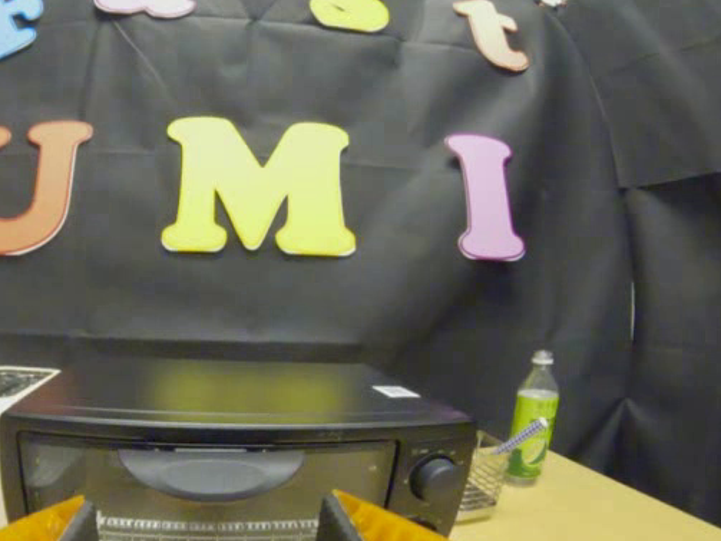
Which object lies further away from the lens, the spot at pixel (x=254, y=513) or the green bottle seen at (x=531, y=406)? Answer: green bottle seen at (x=531, y=406)
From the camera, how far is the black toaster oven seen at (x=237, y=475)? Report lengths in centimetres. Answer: 26.0
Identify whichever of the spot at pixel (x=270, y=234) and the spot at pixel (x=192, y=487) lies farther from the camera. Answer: spot at pixel (x=270, y=234)
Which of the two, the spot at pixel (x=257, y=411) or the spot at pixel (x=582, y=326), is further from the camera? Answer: spot at pixel (x=582, y=326)
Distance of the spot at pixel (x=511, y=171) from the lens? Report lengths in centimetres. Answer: 104.2
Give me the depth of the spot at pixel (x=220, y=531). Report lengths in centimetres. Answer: 25.7
